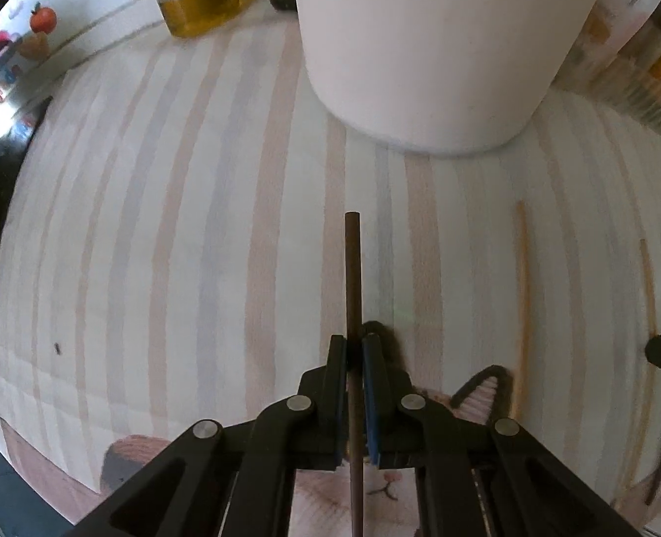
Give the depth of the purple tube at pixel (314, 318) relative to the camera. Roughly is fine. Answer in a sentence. I can't tell, because I don't see any purple tube.
Give a pixel on a pale wooden chopstick, and its distance along the optical axis in m. (521, 285), 0.14m
Please report the distance between the lens and pixel (588, 318). Roughly is fine. Tell me briefly. 0.13m, roughly.
How far does the camera sit from pixel (341, 363)? Roughly is fine. Tell me briefly. Depth: 0.09m.
Estimate the camera's range to the white cylindrical container at pixel (423, 38). Roughly is fine. Tell me briefly. About 0.08m.
